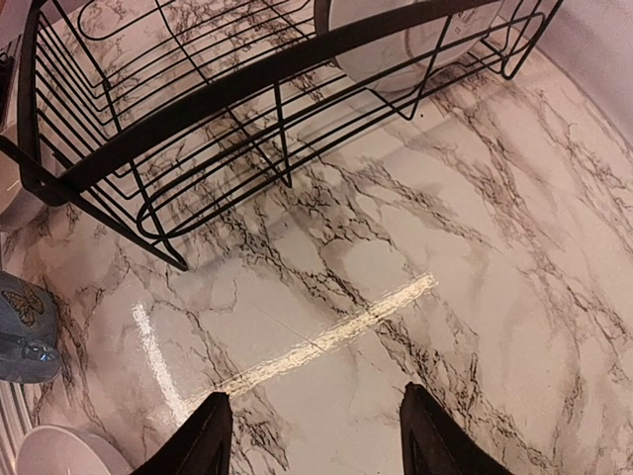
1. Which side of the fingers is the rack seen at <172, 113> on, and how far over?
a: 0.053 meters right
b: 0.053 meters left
b
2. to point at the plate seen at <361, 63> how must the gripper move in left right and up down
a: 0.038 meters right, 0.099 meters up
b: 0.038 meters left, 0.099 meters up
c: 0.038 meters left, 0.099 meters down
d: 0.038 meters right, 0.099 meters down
a
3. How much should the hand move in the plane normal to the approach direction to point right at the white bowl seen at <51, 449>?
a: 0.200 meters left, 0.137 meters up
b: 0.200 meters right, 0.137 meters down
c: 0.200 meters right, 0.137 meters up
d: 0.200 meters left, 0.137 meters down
d
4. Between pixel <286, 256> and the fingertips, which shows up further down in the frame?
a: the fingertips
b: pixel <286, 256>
a
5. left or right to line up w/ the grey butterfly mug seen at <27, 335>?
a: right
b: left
b
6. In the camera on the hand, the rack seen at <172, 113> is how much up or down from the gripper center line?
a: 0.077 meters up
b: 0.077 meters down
a
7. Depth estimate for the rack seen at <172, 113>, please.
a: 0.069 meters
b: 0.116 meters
b
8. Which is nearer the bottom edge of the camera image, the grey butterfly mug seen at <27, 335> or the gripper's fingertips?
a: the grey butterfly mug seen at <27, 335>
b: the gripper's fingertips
b
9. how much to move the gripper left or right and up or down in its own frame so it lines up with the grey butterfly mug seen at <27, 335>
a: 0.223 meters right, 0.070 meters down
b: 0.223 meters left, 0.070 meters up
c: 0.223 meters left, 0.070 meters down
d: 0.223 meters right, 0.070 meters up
c
